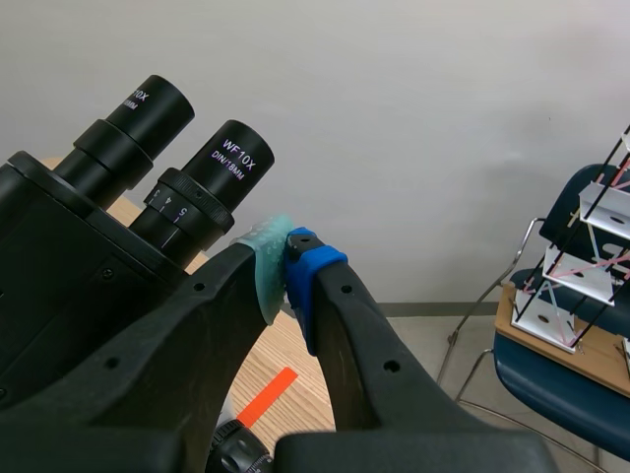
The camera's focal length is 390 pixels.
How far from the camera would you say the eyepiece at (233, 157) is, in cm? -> Close to 15.9cm.
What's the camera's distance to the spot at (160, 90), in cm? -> 18.3cm from the camera.
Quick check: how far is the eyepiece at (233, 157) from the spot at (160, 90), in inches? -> I get 2.4in.
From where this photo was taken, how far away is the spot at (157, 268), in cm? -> Maybe 14.0cm.
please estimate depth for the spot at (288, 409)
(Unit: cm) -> The spot at (288, 409) sits about 44.7cm away.
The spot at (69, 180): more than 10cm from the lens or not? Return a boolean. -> true
